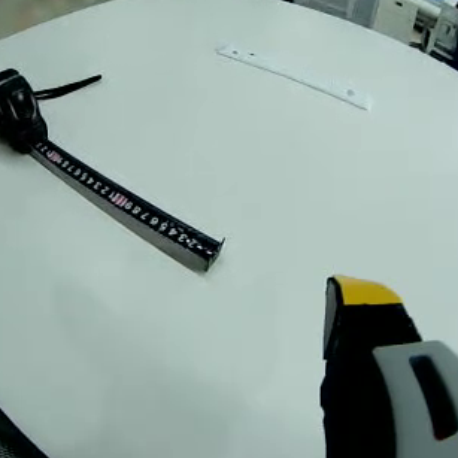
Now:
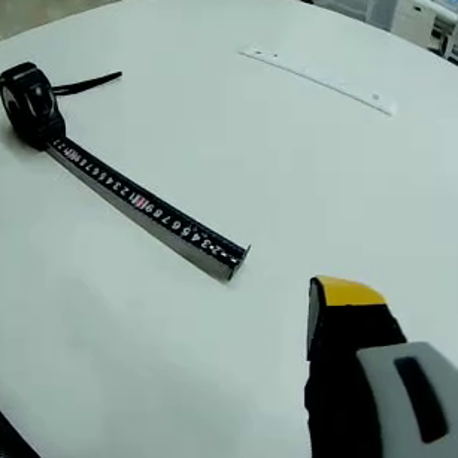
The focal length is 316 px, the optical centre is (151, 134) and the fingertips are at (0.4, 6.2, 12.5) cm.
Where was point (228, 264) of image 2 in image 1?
[204, 257]
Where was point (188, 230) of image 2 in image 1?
[165, 225]
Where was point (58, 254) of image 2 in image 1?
[43, 252]
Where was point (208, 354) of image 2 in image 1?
[190, 344]
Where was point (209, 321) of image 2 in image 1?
[190, 312]
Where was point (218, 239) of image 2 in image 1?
[194, 233]
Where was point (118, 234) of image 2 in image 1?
[100, 233]
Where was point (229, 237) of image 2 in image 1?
[203, 231]
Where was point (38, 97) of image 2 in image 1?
[20, 102]
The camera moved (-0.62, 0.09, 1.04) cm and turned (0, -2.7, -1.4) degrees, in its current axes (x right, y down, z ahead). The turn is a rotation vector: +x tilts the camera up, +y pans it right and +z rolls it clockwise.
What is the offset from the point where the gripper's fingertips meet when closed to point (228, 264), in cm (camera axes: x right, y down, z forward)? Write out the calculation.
In image 1: (204, 257)
Lens distortion: too large to triangulate
Depth ≈ 21.7 cm
Right of the camera ≈ 5.7 cm
Down from the camera ≈ 9.7 cm
From the fingertips = (right, down, depth) - fingertips = (5.7, 9.7, 21.7) - (0.4, 6.2, 12.5) = (5.3, 3.5, 9.2) cm
Between the fingers? no
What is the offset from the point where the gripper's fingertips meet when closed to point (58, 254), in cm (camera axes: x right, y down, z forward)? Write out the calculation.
In image 1: (43, 252)
Lens distortion: too large to triangulate
Depth ≈ 24.1 cm
Right of the camera ≈ -7.7 cm
Down from the camera ≈ 9.9 cm
From the fingertips = (right, down, depth) - fingertips = (-7.7, 9.9, 24.1) - (0.4, 6.2, 12.5) = (-8.1, 3.7, 11.6) cm
Between the fingers? no
